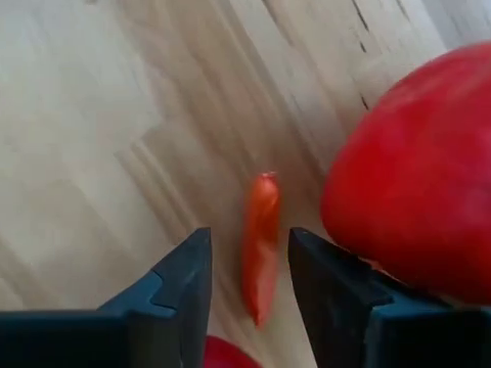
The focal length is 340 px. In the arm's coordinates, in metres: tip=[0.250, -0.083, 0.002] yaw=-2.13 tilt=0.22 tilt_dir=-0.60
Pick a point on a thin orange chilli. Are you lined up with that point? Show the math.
Thin orange chilli: pixel (258, 245)
Spot straight below the gripper: (256, 238)
Gap right in the picture ≈ 0.000 m
Gap up in the picture ≈ -0.002 m
Picture right, in the arm's axes = (cos(yaw), sin(yaw)) = (cos(-2.13), sin(-2.13)) = (-0.531, -0.848)
Picture up, in the arm's axes = (-sin(yaw), cos(yaw)) = (0.848, -0.531)
Move = gap right * picture right + gap up * picture up = 0.000 * (-0.531, -0.848) + (-0.002) * (0.848, -0.531) = (-0.002, 0.001) m
New position = tip + move = (0.250, -0.083) + (-0.002, 0.001) = (0.248, -0.082) m
Distance to move = sqrt((-0.002)^2 + 0.001^2) = 0.002 m
Lined up (within 0.02 m)? 0.002 < 0.02, so yes
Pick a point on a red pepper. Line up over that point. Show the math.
Red pepper: pixel (444, 183)
Spot straight below the gripper: (256, 238)
Gap right in the picture ≈ 0.030 m
Gap up in the picture ≈ 0.025 m
Picture right, in the arm's axes = (cos(yaw), sin(yaw)) = (cos(-2.13), sin(-2.13)) = (-0.531, -0.848)
Picture up, in the arm's axes = (-sin(yaw), cos(yaw)) = (0.848, -0.531)
Move = gap right * picture right + gap up * picture up = 0.030 * (-0.531, -0.848) + 0.025 * (0.848, -0.531) = (0.005, -0.039) m
New position = tip + move = (0.250, -0.083) + (0.005, -0.039) = (0.255, -0.122) m
Distance to move = sqrt(0.005^2 + (-0.039)^2) = 0.039 m
Lined up already (within 0.02 m)? 0.039 >= 0.02, so no
